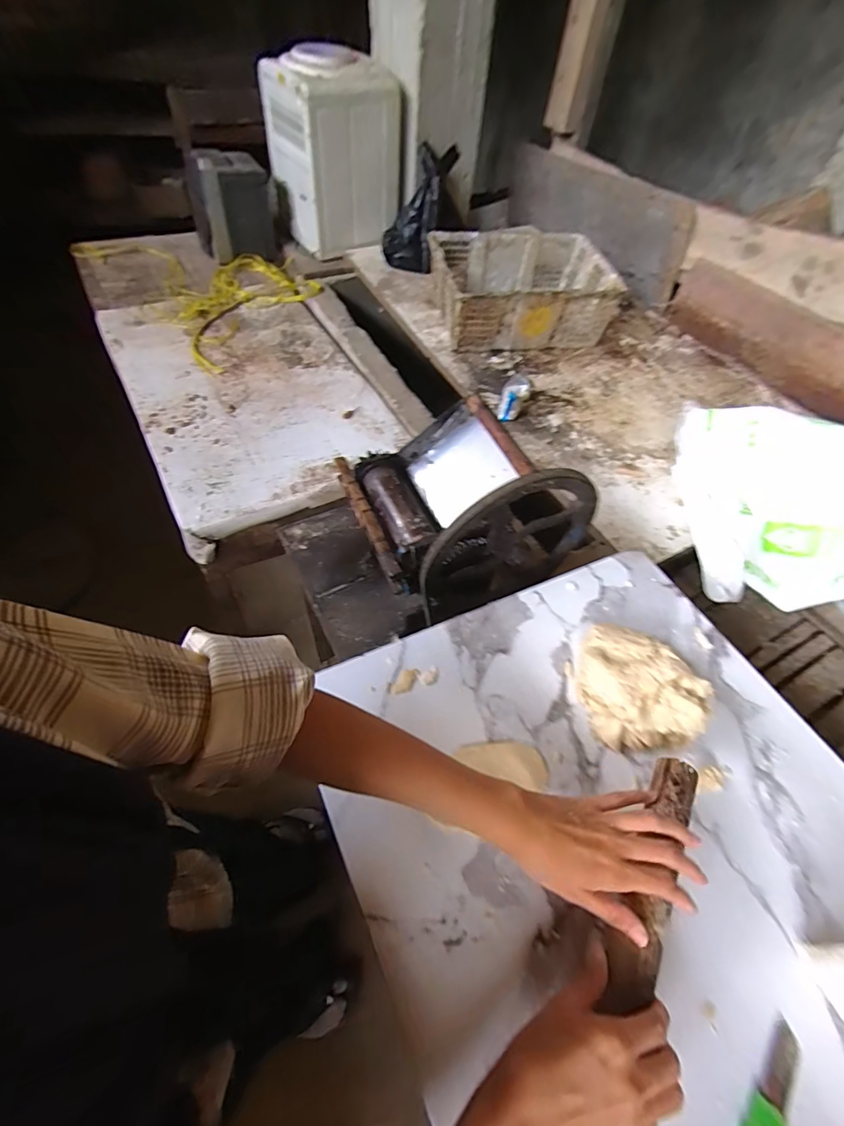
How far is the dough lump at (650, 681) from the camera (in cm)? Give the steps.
Endpoints: (572, 689), (712, 689)
Real size ≈ 14.6 cm
Apparent size = 712 − 572 = 140 px
Focal length ≈ 470 px
Depth = focal length × real size ÷ apparent size = 470 × 14.6 ÷ 140 = 49.0 cm
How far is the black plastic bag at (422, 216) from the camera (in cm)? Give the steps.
Endpoints: (455, 145), (403, 271)
Real size ≈ 42.1 cm
Apparent size = √((455 − 403)² + (271 − 145)²) = 136 px
Depth = focal length × real size ÷ apparent size = 470 × 42.1 ÷ 136 = 145.5 cm
